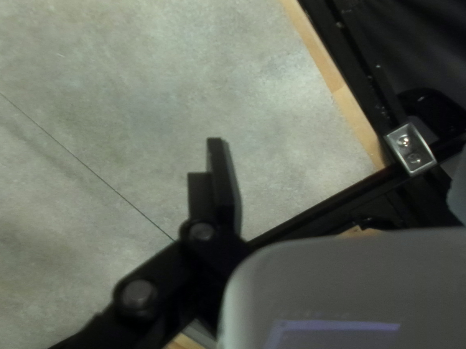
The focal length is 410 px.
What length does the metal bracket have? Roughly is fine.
Approx. 3 cm.

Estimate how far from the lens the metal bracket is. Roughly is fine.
Approx. 28 cm.

